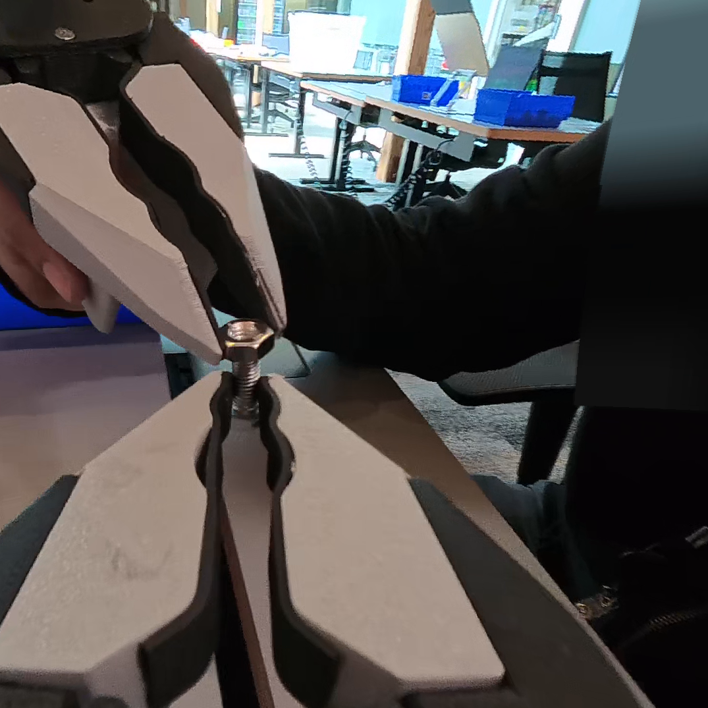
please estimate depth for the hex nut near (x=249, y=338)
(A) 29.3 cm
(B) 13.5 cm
B
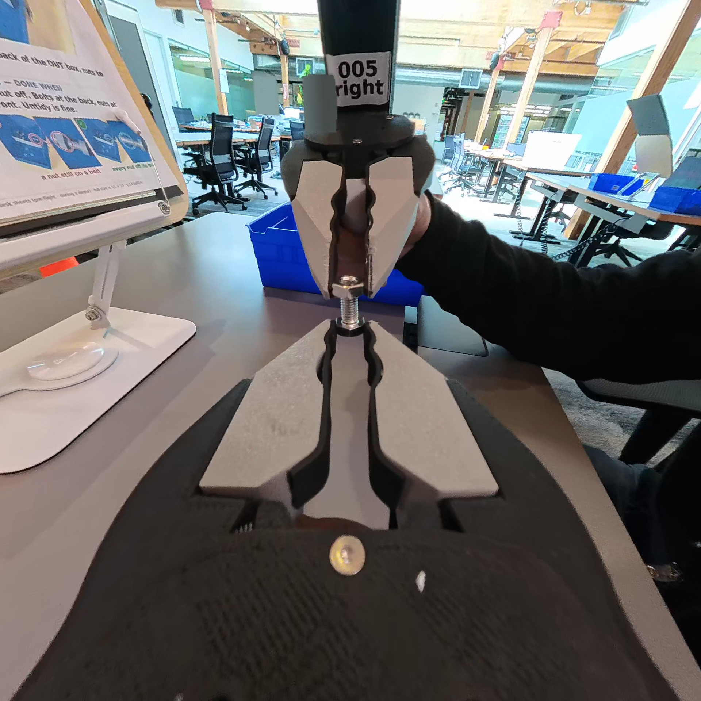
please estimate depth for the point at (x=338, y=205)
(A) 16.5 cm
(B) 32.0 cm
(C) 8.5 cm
A
